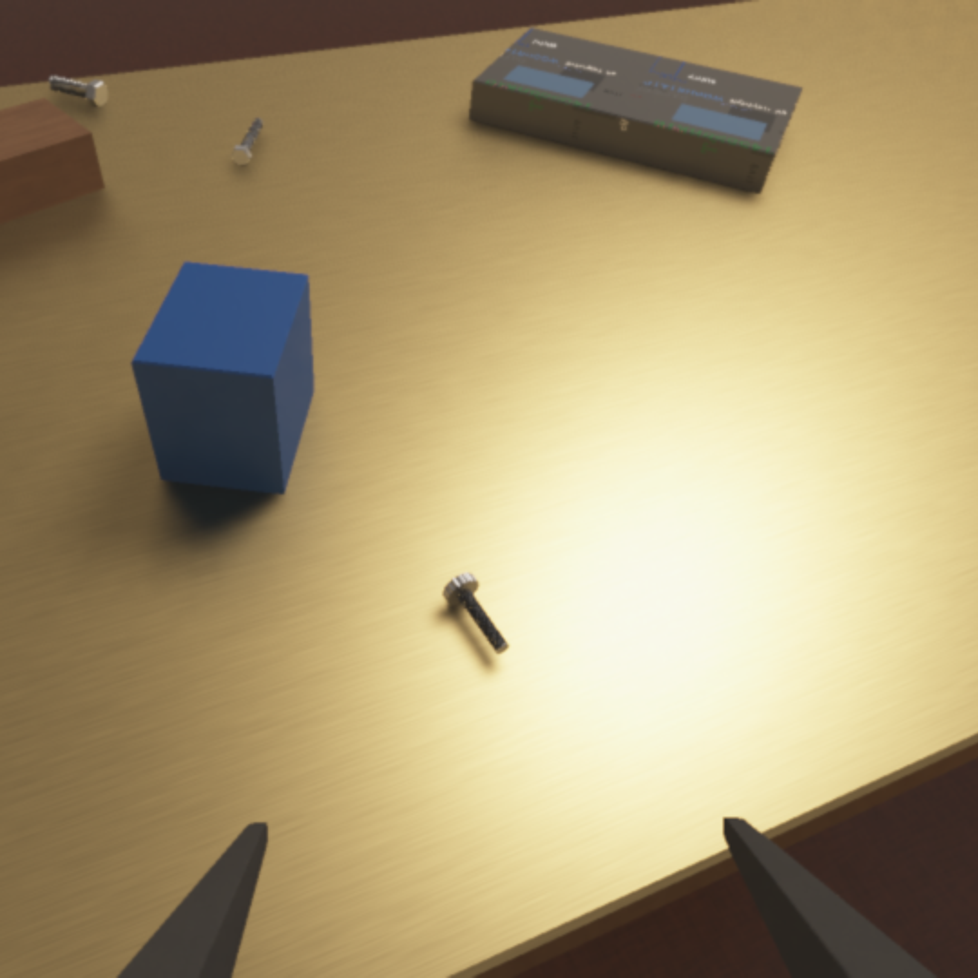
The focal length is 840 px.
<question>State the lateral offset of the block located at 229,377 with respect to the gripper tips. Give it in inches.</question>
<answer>3.0 in to the left</answer>
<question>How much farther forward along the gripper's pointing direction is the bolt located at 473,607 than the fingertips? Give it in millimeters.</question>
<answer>91 mm</answer>
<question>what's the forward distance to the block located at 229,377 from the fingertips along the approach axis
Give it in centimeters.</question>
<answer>10.0 cm</answer>
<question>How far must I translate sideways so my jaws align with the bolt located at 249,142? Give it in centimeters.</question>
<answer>11.4 cm to the left</answer>
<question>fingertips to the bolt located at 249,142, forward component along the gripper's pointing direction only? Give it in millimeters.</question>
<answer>323 mm</answer>
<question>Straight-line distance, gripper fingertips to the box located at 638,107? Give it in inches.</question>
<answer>16.7 in</answer>
